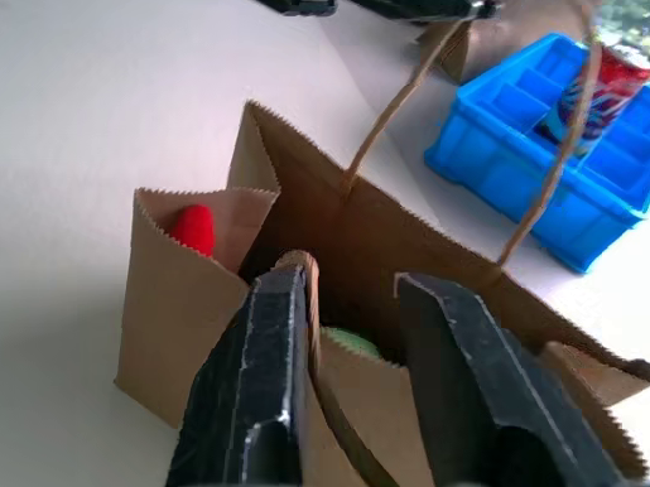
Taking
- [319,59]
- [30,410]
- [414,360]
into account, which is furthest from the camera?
[319,59]

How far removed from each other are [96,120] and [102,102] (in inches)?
1.00

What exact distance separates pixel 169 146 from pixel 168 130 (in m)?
0.021

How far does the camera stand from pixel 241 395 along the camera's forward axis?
60 millimetres

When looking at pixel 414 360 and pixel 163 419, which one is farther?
pixel 163 419

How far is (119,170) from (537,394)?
363 millimetres

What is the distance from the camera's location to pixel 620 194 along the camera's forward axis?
538 mm

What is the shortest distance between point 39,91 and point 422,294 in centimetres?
42.6

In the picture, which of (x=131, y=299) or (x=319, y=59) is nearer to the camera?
(x=131, y=299)

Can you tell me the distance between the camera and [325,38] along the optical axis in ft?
1.956

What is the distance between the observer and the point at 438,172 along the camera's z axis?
1.663 feet

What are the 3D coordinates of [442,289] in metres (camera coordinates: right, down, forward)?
(0.020, 0.008, 0.085)

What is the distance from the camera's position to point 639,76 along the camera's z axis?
0.518 meters

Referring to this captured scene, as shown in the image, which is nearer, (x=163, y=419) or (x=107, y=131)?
(x=163, y=419)

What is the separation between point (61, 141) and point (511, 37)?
0.565 m

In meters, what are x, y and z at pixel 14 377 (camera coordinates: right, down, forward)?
(-0.159, 0.069, 0.250)

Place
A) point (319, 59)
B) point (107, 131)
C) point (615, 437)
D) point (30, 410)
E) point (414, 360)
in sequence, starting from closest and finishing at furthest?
point (414, 360) → point (615, 437) → point (30, 410) → point (107, 131) → point (319, 59)

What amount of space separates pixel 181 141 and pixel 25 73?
0.485 feet

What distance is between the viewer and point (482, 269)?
22.4cm

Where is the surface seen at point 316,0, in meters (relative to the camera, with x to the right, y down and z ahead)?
(-0.003, -0.097, 0.194)

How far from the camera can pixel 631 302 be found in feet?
1.553

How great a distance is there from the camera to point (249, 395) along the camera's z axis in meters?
0.060

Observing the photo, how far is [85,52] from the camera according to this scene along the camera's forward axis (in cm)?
45.2
